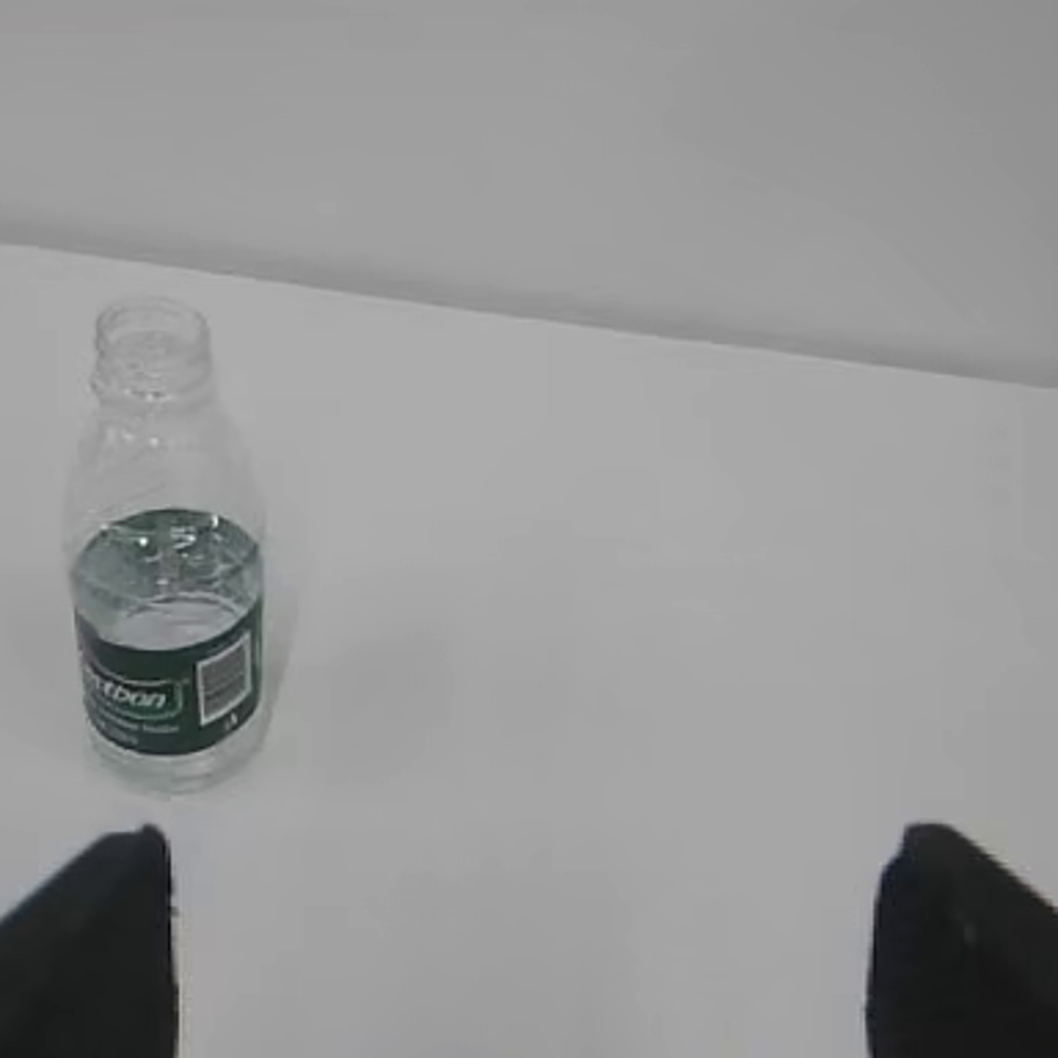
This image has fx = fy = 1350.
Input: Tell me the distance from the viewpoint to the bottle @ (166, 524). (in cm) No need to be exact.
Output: 38
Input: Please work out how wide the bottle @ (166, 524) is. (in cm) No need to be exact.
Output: 6
